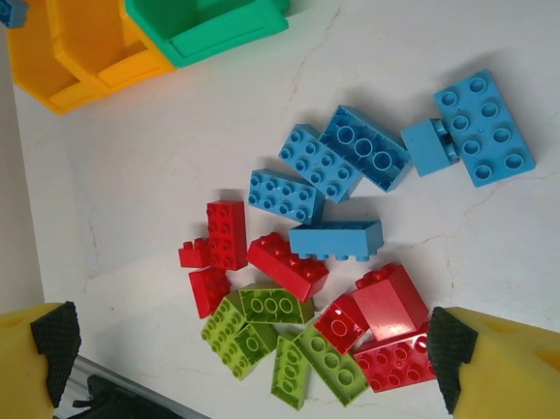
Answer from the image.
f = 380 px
In the wrist camera image, does the green container @ (202, 5) need to be moved right or left to be at the lime-green lego @ (339, 370)?
right
The red lego @ (295, 274) is fixed in place; which horizontal direction should the green container @ (202, 5) be shifted to reach it?
right
Picture-wise, does getting the green container @ (202, 5) to the lime-green lego @ (339, 370) require moving it down or up?
down
